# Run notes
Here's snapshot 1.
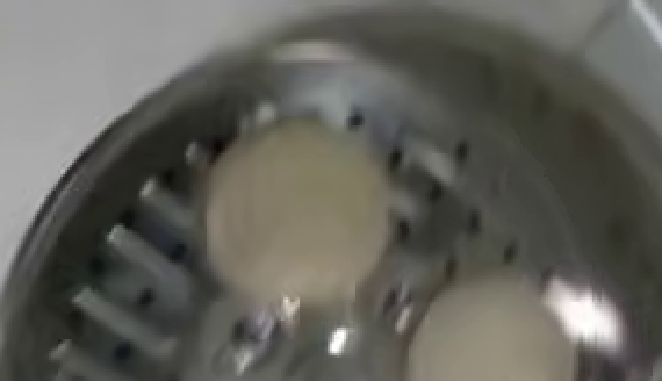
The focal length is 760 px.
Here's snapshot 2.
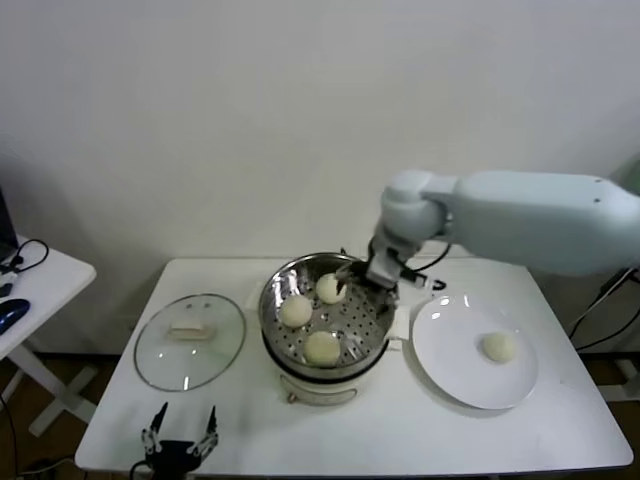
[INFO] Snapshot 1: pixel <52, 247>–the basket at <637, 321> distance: 0.26 metres
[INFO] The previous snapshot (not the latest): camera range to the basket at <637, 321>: 0.36 metres
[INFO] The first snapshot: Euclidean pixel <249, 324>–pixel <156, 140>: 0.09 metres
